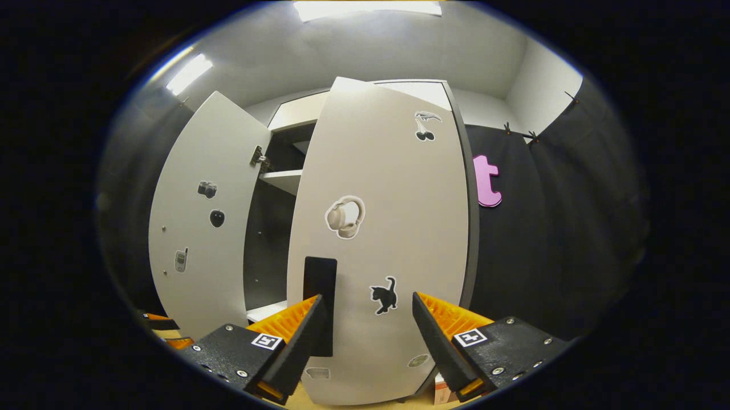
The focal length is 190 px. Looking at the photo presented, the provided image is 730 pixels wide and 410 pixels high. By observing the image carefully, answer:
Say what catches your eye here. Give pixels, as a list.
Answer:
- dark vertical handle (321,277)

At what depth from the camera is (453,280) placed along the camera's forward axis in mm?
231

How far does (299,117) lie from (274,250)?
1.522ft

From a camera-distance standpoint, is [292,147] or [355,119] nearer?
[355,119]

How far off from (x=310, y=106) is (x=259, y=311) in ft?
2.31

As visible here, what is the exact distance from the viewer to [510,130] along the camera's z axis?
70.6cm

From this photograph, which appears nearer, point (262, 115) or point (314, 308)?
point (314, 308)

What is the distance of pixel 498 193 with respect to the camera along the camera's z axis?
25.61 inches

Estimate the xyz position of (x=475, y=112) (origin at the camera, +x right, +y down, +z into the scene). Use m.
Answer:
(1.021, -1.027, 1.229)

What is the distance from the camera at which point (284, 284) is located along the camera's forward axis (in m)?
0.55

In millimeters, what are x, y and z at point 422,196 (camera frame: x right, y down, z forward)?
(81, -21, 251)

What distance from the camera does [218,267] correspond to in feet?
0.96

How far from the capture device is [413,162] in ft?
0.85

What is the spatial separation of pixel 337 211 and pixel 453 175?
0.19 meters

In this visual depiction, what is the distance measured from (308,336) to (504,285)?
789 millimetres

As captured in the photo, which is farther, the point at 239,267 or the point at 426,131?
the point at 239,267

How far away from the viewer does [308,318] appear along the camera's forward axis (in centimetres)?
10.3

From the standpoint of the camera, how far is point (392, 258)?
22.8 centimetres
